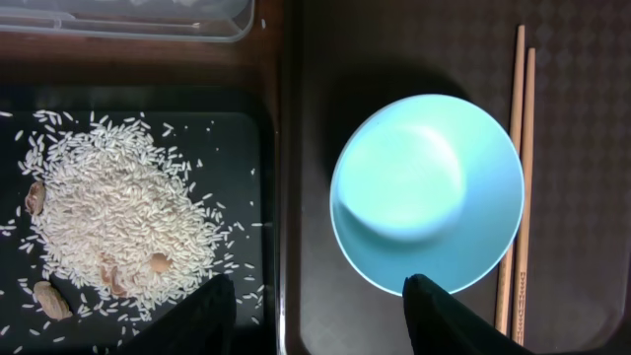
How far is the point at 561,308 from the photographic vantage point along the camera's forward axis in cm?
25.7

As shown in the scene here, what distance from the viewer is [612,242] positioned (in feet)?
0.848

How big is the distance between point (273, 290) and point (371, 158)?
11.5 centimetres

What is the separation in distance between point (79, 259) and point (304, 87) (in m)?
0.183

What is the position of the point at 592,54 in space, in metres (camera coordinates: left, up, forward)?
(-0.211, 0.095, 0.244)

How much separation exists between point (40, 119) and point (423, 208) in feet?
0.846

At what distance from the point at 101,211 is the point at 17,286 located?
7.5 cm

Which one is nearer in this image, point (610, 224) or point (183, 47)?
point (183, 47)

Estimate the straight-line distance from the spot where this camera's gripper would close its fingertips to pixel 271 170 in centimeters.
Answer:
13.3

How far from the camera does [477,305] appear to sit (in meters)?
0.248

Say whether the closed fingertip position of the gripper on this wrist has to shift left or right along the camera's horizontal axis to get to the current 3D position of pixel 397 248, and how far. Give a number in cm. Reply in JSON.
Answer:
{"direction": "right", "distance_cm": 5.6}

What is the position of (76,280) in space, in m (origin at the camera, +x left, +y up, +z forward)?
(0.158, -0.067, 0.207)

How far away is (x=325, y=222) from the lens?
0.743 feet

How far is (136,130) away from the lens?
0.205 metres

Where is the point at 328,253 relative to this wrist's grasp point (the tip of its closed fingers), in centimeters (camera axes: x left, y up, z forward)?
(-0.8, -2.0, 13.3)

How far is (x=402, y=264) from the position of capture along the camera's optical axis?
21.2cm

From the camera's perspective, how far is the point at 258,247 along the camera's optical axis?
0.728ft

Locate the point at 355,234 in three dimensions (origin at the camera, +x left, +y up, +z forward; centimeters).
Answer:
(-2.5, -3.8, 21.8)

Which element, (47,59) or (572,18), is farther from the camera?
(572,18)

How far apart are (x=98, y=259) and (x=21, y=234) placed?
0.050 metres

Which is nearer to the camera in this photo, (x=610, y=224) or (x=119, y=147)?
(x=119, y=147)

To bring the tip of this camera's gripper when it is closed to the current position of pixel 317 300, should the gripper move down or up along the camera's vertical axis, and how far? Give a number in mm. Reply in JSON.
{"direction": "down", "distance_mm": 54}

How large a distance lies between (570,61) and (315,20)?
197 millimetres

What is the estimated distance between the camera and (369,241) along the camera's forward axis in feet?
0.725

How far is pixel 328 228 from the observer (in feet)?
0.746
